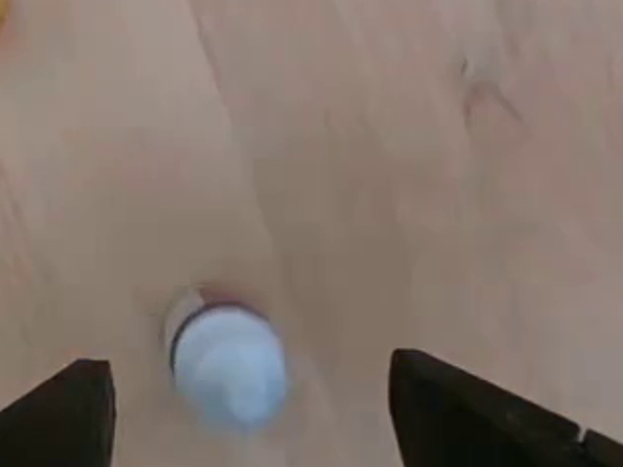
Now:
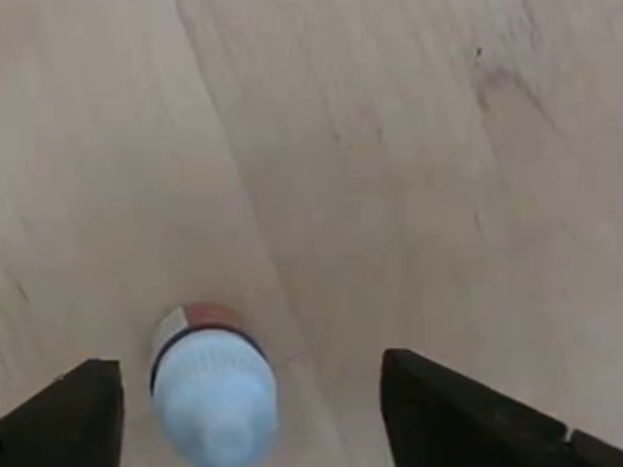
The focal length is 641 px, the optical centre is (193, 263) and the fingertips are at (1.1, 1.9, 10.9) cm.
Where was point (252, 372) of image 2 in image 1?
[264, 345]
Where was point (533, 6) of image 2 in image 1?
[512, 28]
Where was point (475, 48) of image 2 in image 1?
[461, 62]
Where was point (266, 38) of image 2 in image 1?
[274, 46]
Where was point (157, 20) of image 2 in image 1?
[175, 28]
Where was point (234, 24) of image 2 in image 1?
[245, 33]
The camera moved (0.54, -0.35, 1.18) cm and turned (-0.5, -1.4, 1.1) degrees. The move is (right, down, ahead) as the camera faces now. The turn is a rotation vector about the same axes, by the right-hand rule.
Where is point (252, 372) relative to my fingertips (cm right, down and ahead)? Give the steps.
Same point in image 1: (264, 345)
Lens distortion: small
Corrected for the turn = (264, 345) rotated by (0.5, 1.4, -1.1) degrees = (281, 338)
Parallax in y = 338 - 372 = -34 px
Pixels from centre = 338 - 263 = 75 px
Depth = (focal length * move down - pixels from centre * move ahead) / parallax = (641 * (-0.35) - 75 * 1.18) / (-34) = (-224.35 - 88.5) / (-34) = -312.85 / (-34) = 9.2 cm
Right of the camera = (x - centre x) * depth / focal length = (252 - 193) * 9.2 / 641 = 0.8 cm
Down from the camera = (y - centre y) * depth / focal length = (372 - 263) * 9.2 / 641 = 1.6 cm
Offset = (right, down, depth) - fingertips = (0.8, 1.6, 9.2) - (1.1, 1.9, 10.9) = (-0.3, -0.3, -1.7) cm
Between the fingers? yes
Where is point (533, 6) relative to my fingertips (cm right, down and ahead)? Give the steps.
Same point in image 1: (512, 28)
Lens distortion: small
Corrected for the turn = (512, 28) rotated by (0.5, 1.4, -1.1) degrees = (528, 12)
Parallax in y = 12 - 6 = 6 px, too small to triangulate
Depth by eye ≈ 11.8 cm
Right of the camera = (x - centre x) * depth / focal length = (533 - 193) * 11.8 / 641 = 6.3 cm
Down from the camera = (y - centre y) * depth / focal length = (6 - 263) * 11.8 / 641 = -4.7 cm
Offset = (right, down, depth) - fingertips = (6.3, -4.7, 11.8) - (1.1, 1.9, 10.9) = (5.2, -6.6, 0.9) cm
Between the fingers? no
